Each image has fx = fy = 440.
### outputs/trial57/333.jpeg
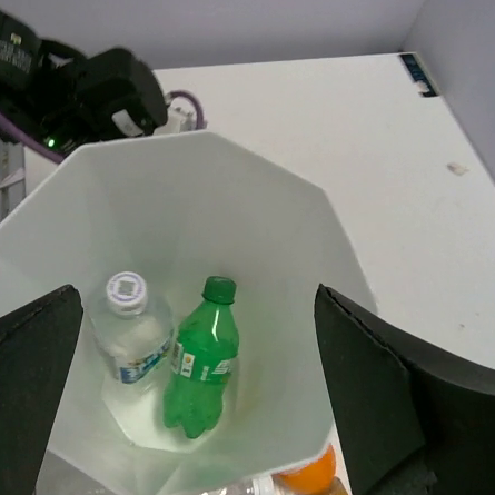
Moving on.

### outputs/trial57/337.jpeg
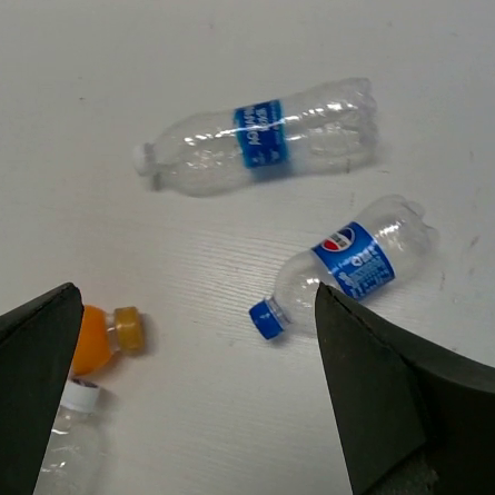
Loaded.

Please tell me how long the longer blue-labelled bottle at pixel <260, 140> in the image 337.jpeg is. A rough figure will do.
0.22 metres
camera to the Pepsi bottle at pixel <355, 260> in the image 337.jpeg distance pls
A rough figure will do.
0.33 metres
